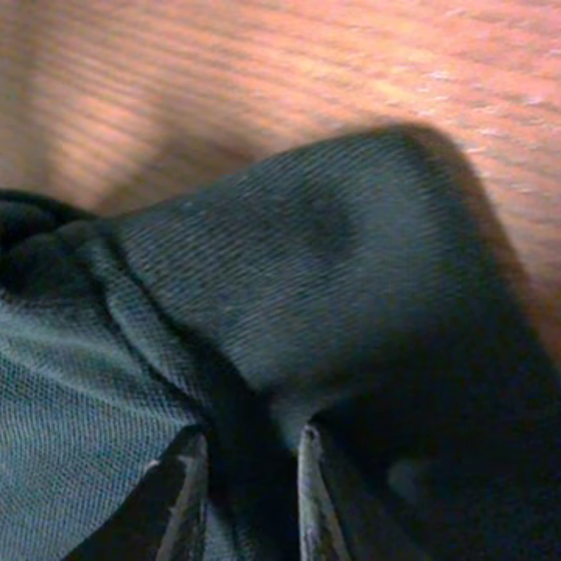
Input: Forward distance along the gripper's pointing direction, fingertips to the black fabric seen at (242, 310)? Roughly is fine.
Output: 2 cm.
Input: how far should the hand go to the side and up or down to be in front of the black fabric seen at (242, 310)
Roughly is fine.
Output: Left: 0 cm / up: 2 cm.
